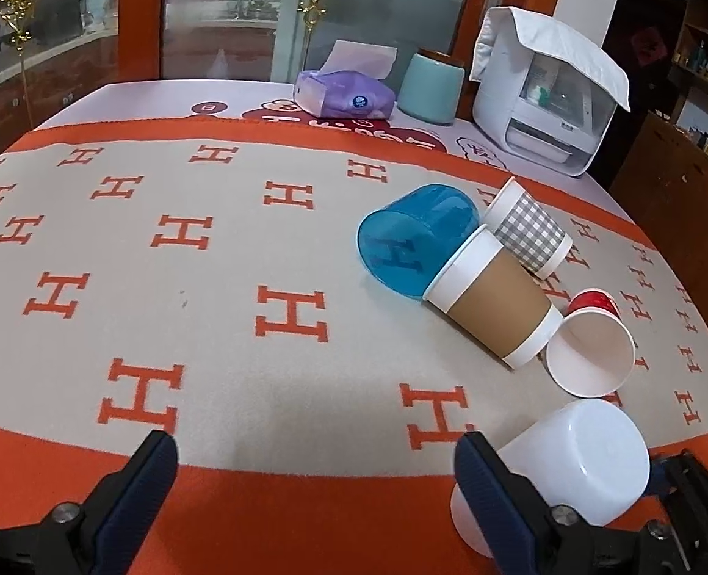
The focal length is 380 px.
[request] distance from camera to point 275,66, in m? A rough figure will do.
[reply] 0.69 m.
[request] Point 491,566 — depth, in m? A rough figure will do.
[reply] 0.15 m.
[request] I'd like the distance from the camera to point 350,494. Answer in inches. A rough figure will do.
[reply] 7 in.
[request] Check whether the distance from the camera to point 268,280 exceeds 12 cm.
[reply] Yes.
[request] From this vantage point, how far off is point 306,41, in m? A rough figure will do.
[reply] 0.65 m.
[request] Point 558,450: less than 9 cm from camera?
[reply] No.
